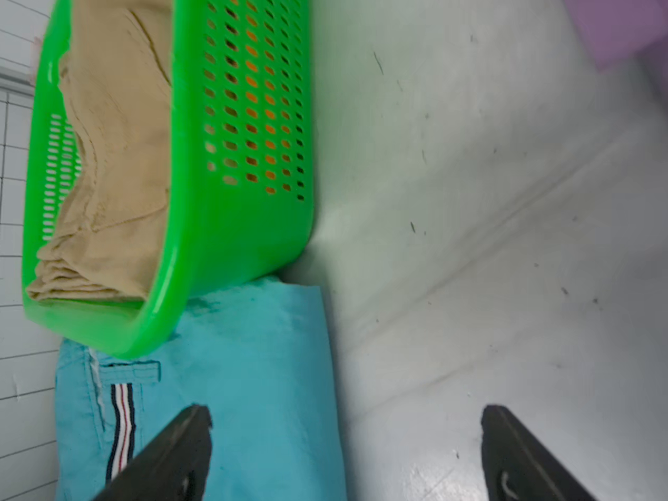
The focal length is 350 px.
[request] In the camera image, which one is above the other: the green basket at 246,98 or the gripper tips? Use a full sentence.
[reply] In the camera image, the green basket at 246,98 is above the gripper tips.
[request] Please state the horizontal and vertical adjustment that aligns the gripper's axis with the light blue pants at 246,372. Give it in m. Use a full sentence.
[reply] To line the gripper up with the light blue pants at 246,372 in its own frame, it should move 0.057 meters to the left and 0.065 meters down.
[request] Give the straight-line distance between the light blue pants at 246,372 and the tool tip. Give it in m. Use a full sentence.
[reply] The separation between the fingertips and the light blue pants at 246,372 measures 0.115 meters.
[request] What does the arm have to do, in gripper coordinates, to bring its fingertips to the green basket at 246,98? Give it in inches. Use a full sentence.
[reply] Using the gripper's own axes, the move from the fingertips to the green basket at 246,98 is 1.9 inches to the left, 2.5 inches up and 4.2 inches forward.
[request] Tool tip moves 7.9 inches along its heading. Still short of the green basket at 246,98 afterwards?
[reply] No.
